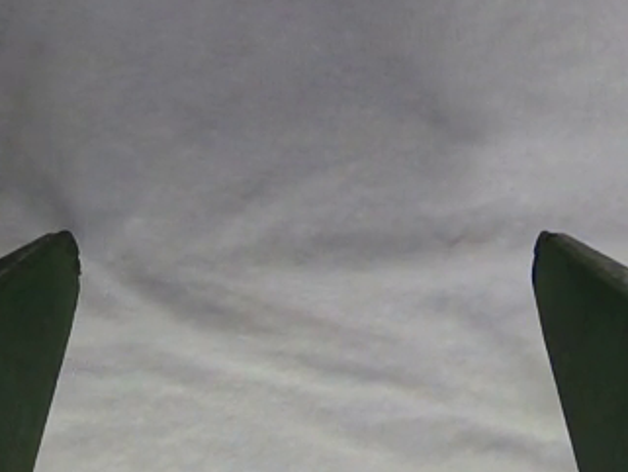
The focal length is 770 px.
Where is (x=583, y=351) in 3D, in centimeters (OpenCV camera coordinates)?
(4.3, 1.8, 12.3)

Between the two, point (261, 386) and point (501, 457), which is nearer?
point (261, 386)

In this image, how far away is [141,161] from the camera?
0.495ft

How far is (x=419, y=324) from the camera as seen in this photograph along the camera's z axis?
19.3 centimetres

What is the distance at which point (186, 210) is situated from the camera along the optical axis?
160 millimetres

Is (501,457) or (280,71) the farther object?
(501,457)

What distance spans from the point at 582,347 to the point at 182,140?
8.3 cm

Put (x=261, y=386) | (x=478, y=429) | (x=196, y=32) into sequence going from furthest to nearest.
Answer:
1. (x=478, y=429)
2. (x=261, y=386)
3. (x=196, y=32)

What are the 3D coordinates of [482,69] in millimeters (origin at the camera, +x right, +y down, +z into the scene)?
(35, -35, 156)

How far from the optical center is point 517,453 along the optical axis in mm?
230

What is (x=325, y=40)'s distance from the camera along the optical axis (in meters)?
0.145

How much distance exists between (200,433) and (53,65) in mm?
103

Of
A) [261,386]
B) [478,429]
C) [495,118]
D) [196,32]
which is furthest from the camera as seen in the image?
[478,429]

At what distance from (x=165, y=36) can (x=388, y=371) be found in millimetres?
105

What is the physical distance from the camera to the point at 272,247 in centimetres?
17.0

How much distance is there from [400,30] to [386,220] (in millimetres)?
45

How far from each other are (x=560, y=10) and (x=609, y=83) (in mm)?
23

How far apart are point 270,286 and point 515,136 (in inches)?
2.55

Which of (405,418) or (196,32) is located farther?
(405,418)

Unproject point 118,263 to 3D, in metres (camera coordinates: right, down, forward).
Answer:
(-0.042, 0.006, 0.163)

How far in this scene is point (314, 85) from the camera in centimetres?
15.0

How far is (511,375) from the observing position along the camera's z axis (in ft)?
0.691

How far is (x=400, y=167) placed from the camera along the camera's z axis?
6.52 inches
